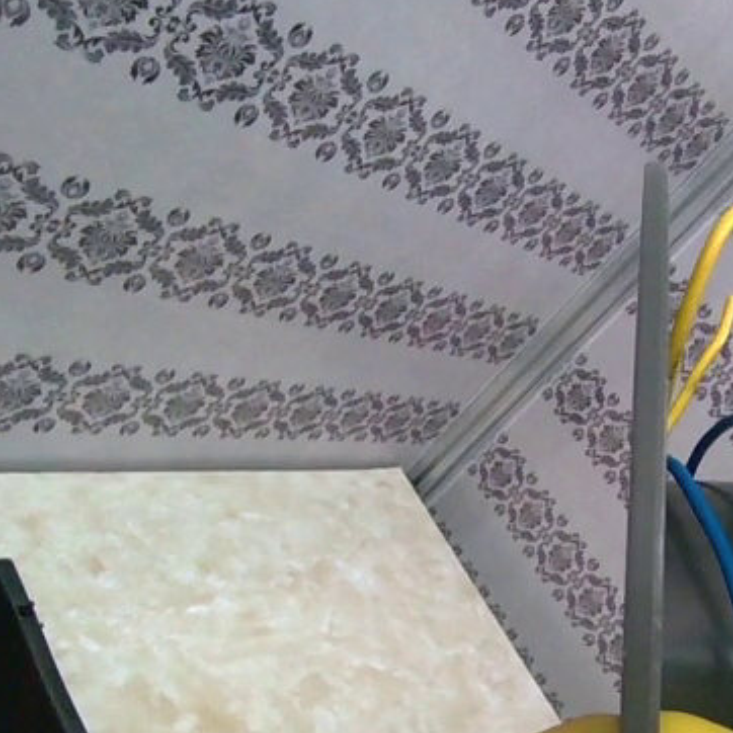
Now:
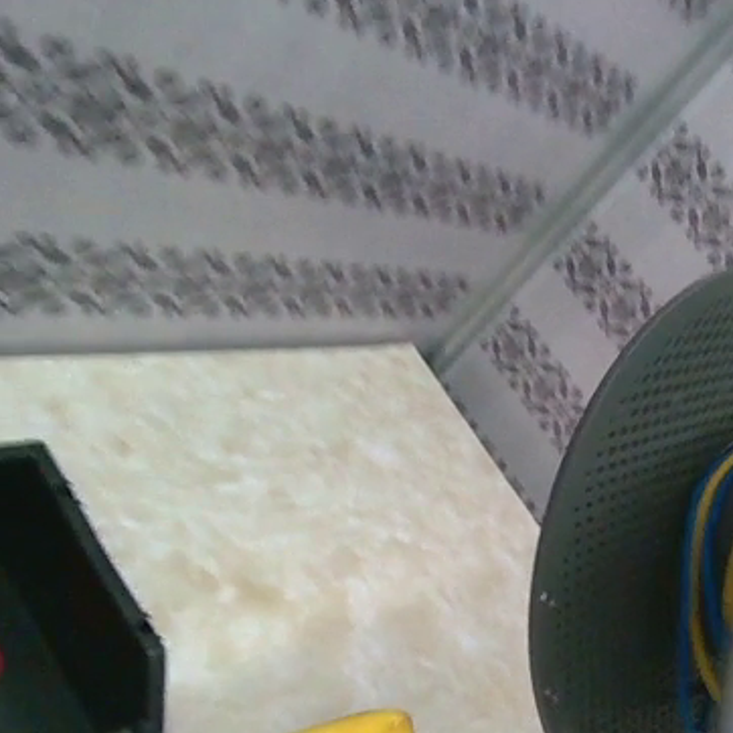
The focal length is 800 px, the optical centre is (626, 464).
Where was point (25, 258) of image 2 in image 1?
[21, 378]
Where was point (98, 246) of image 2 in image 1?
[95, 368]
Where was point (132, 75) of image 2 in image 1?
[144, 212]
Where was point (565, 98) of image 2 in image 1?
[559, 241]
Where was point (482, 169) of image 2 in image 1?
[477, 304]
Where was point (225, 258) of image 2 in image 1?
[220, 382]
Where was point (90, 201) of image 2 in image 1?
[91, 325]
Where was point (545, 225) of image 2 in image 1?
[536, 356]
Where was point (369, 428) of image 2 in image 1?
[350, 551]
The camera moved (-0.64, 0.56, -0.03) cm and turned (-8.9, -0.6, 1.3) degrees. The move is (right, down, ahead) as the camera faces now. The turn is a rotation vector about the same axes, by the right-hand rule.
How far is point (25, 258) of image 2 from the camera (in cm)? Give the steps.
In image 1: (21, 378)
Lens distortion: too large to triangulate
Depth by eye ≈ 49.2 cm
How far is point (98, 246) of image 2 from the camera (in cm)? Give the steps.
In image 1: (95, 368)
Lens distortion: too large to triangulate
Depth by eye ≈ 52.0 cm
